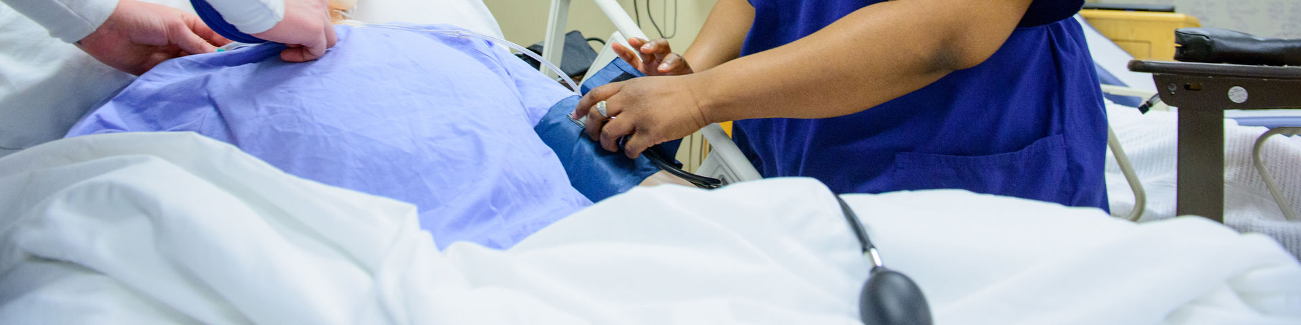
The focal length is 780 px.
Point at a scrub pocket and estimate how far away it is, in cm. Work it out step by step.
Pixel: (990, 172)
Edges: (890, 173), (1066, 170)
Apparent size = sqrt((1066 - 890)**2 + (173 - 170)**2) = 176 px
Physical size ~ 20.8 cm
Distance = focal length * physical size / apparent size = 780 * 20.8 / 176 = 92.2 cm
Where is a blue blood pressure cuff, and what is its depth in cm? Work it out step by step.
Pixel: (588, 151)
Edges: (575, 97), (617, 193)
Apparent size = sqrt((617 - 575)**2 + (193 - 97)**2) = 105 px
Physical size ~ 11.8 cm
Distance = focal length * physical size / apparent size = 780 * 11.8 / 105 = 87.7 cm
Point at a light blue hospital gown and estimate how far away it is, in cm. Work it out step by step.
Pixel: (376, 124)
Edges: (130, 84), (587, 202)
Apparent size = sqrt((587 - 130)**2 + (202 - 84)**2) = 472 px
Physical size ~ 47.1 cm
Distance = focal length * physical size / apparent size = 780 * 47.1 / 472 = 77.8 cm
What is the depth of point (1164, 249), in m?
0.493
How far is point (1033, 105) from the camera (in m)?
0.932
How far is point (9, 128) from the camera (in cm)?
78.5
